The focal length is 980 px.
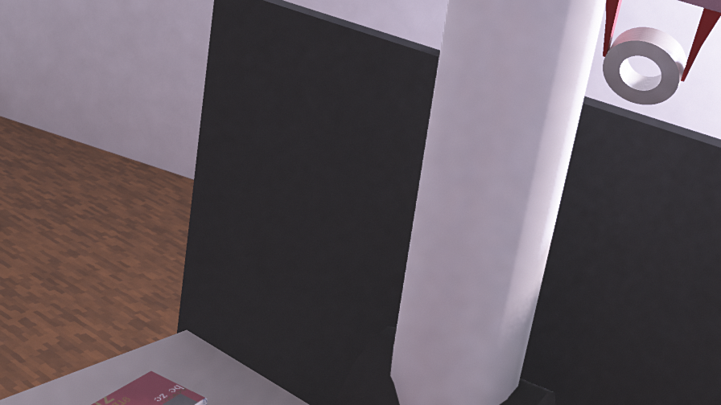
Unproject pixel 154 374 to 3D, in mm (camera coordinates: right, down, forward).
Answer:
(-108, 90, 513)

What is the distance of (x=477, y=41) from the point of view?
44.9 cm

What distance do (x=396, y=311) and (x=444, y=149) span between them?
27.5cm

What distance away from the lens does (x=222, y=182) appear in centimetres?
82.2

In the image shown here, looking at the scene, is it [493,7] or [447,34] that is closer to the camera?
[493,7]

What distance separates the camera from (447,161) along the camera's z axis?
479 millimetres

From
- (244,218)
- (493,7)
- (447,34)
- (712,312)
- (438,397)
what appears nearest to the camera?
(493,7)

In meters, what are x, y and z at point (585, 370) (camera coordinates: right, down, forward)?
(0.147, 0.110, 0.641)

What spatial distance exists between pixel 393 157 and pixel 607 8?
0.20m

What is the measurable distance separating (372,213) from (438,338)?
22.6 centimetres

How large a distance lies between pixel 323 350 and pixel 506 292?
31.3cm

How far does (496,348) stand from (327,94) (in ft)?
0.94

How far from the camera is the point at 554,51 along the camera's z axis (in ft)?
1.46

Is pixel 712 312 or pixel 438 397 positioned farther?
pixel 712 312

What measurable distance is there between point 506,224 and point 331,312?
0.32m

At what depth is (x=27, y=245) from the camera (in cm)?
239.2

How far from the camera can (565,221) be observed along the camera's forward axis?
630 mm

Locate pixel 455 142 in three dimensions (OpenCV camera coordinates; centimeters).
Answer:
(4.6, -2.9, 47.3)

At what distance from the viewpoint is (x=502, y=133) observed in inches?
18.09

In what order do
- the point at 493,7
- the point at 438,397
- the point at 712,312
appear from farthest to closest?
the point at 712,312 > the point at 438,397 > the point at 493,7

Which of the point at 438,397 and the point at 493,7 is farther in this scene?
the point at 438,397

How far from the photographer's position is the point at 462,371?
20.37 inches

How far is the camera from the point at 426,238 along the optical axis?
0.50 meters
